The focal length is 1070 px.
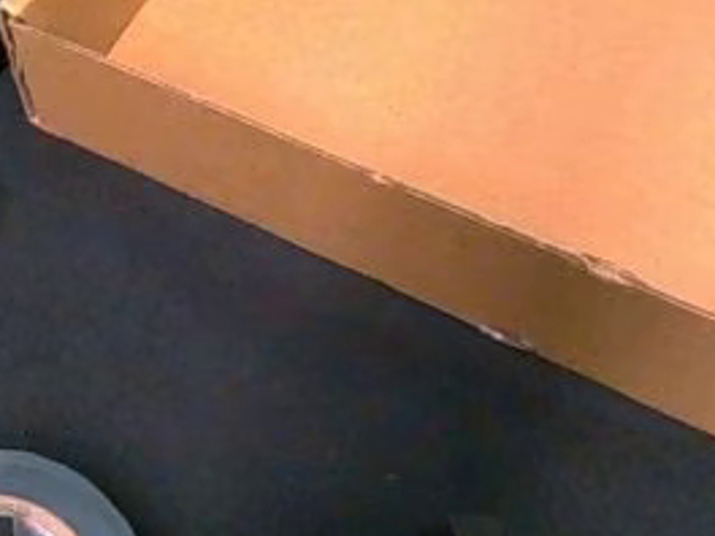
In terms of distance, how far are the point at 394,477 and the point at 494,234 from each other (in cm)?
5.0

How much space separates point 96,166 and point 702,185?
0.441 feet

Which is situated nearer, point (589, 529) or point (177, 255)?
point (589, 529)

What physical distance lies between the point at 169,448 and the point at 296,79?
0.097 metres

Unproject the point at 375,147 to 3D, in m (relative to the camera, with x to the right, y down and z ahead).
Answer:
(0.003, -0.028, 0.247)

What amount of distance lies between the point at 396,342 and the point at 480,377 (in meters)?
0.018

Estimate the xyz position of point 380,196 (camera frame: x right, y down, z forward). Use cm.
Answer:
(0.4, -1.3, 20.1)

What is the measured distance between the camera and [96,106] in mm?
222

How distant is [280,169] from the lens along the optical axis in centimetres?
20.9

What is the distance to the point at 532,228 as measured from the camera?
23.8 cm

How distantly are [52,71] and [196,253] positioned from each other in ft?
0.162

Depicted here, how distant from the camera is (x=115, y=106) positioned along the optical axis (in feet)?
0.719

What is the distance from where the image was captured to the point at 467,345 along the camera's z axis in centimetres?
22.1

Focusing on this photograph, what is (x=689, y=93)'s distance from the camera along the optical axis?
260mm

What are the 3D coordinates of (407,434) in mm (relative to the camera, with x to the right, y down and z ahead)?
(9, 32, 211)

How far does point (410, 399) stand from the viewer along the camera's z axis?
0.214 metres

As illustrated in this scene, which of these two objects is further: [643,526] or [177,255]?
[177,255]

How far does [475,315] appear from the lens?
220 mm

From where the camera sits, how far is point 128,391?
0.690ft

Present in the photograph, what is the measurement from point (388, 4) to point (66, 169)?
9.1 cm
